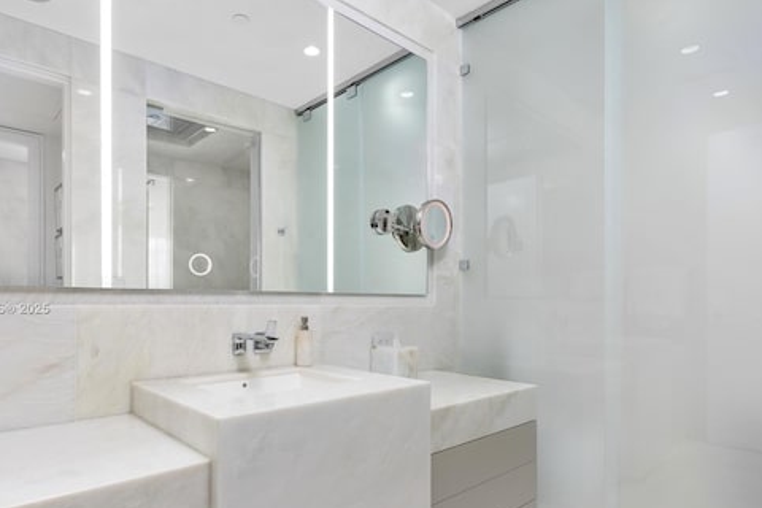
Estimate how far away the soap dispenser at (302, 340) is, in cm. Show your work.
Endpoints: (304, 315), (302, 366)
Real size ≈ 18.6 cm
Size in the image = √((304 − 302)² + (366 − 315)²) = 51 px
Focal length ≈ 470 px
Distance from the camera = focal length × real size ÷ size in the image = 470 × 18.6 ÷ 51 = 171.4 cm
